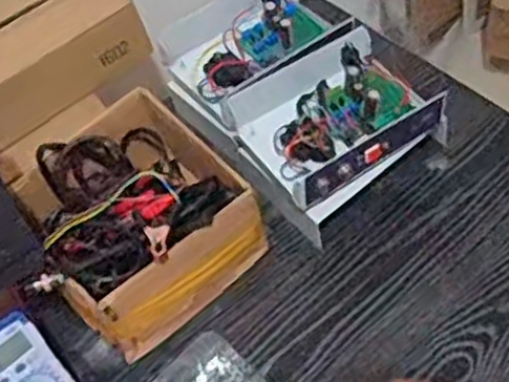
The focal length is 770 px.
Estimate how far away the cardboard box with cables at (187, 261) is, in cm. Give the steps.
Endpoints: (49, 120), (205, 307)
Actual size ≈ 26.8 cm
Size in the image = √((205 − 49)² + (307 − 120)²) = 244 px
Distance from the camera = focal length × actual size / size in the image = 770 × 26.8 / 244 = 84.6 cm
